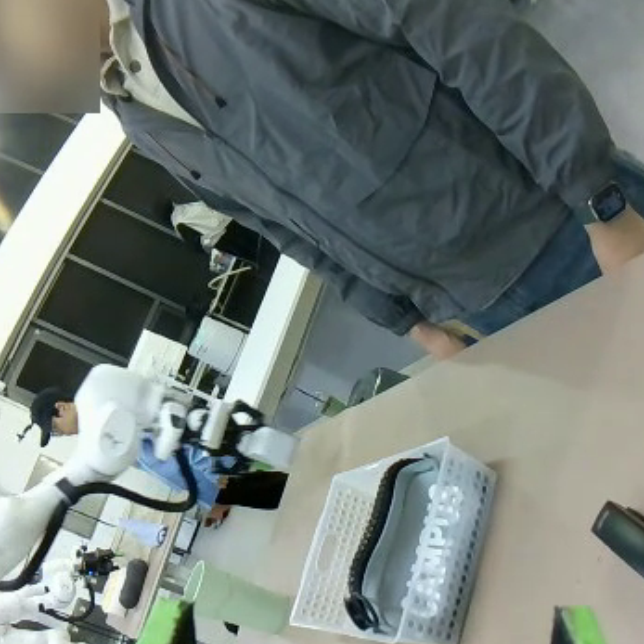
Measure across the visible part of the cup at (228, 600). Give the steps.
Physical span ≈ 17.1 cm
Endpoints: (188, 583), (287, 625)
Span in the image = √((287 − 188)² + (625 − 583)²) = 108 px
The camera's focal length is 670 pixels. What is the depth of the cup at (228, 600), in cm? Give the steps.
Depth = focal length × physical span / span in the image = 670 × 17.1 / 108 = 106.1 cm
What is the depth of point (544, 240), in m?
0.758
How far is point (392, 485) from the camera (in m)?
0.700
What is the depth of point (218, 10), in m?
0.583
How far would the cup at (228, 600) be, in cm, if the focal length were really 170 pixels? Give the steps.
Depth = focal length × physical span / span in the image = 170 × 17.1 / 108 = 26.9 cm
